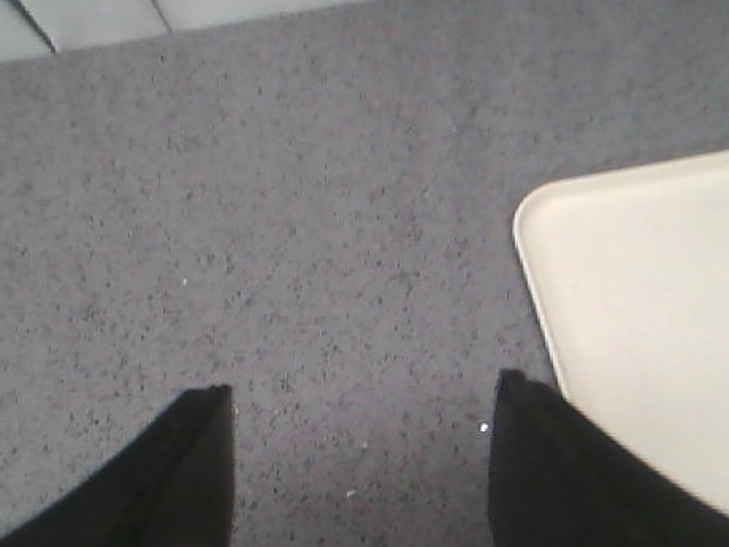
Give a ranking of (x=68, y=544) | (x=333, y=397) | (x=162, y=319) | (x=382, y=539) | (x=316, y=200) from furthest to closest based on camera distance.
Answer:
(x=316, y=200), (x=162, y=319), (x=333, y=397), (x=382, y=539), (x=68, y=544)

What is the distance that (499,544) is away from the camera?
118 millimetres

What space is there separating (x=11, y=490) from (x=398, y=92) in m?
0.346

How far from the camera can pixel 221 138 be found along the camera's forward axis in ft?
1.765

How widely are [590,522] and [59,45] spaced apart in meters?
0.603

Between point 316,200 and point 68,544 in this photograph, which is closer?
point 68,544

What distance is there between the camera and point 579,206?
477 mm

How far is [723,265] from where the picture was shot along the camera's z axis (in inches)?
17.70

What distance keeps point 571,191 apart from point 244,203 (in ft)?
0.683

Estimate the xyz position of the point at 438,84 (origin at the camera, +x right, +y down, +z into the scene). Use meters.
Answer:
(0.052, -0.132, 0.541)

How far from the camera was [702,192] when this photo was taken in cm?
47.2

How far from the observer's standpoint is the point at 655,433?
41.0cm

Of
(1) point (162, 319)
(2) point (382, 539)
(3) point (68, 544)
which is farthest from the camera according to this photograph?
(1) point (162, 319)

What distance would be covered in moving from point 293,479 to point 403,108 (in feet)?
0.853

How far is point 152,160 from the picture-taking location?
535 mm

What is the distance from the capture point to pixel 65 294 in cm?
49.0

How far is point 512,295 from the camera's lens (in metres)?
0.457

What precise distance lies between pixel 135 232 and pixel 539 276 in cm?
25.9

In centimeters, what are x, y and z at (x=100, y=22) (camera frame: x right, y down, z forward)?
(-19.7, -18.7, 57.8)

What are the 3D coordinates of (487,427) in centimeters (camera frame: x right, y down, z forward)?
(6.6, 8.2, 42.0)

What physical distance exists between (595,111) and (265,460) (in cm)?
30.6

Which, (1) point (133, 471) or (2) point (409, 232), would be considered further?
(2) point (409, 232)

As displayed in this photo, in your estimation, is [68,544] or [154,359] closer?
[68,544]
